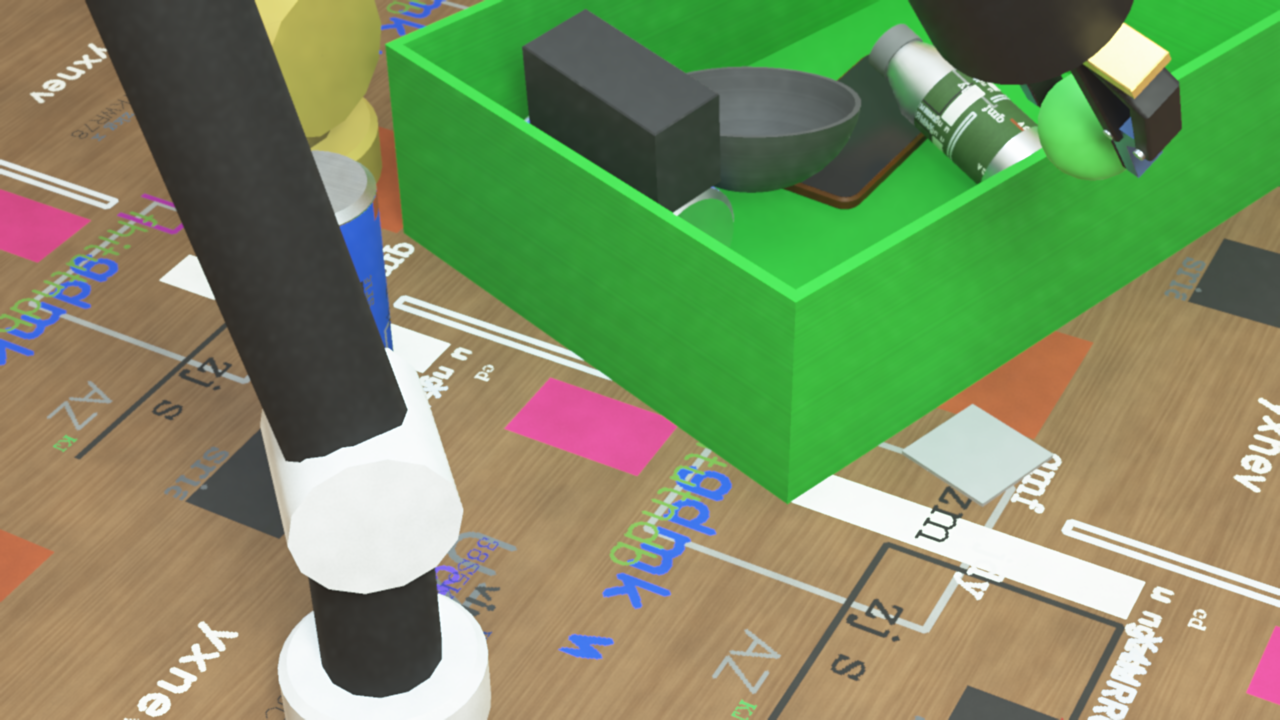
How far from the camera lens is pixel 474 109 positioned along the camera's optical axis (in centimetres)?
109.3

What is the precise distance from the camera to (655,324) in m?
1.05

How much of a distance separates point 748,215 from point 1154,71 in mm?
492

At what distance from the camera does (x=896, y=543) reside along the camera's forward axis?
1.01 metres

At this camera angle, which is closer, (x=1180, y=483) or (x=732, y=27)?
(x=1180, y=483)

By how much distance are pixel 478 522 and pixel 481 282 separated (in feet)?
0.60

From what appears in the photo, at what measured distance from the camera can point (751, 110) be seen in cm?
121.5

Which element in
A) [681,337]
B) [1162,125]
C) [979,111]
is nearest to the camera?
[1162,125]

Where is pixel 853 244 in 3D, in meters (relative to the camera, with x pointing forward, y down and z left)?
(1.189, -0.063, -0.116)

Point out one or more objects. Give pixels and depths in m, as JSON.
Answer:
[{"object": "tile", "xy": [977, 455], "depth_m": 1.054}, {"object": "bottle", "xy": [953, 106], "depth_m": 1.199}]

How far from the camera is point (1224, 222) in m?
1.21

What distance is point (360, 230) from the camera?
1.02m

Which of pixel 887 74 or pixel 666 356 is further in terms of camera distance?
pixel 887 74

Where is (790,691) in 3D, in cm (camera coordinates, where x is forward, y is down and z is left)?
(94.0, 14.3, -6.5)

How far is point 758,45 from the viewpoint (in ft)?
4.37

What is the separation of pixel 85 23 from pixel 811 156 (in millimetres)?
525

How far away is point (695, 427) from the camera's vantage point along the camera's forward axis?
1.06m

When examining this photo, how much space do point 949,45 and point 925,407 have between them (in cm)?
36.4
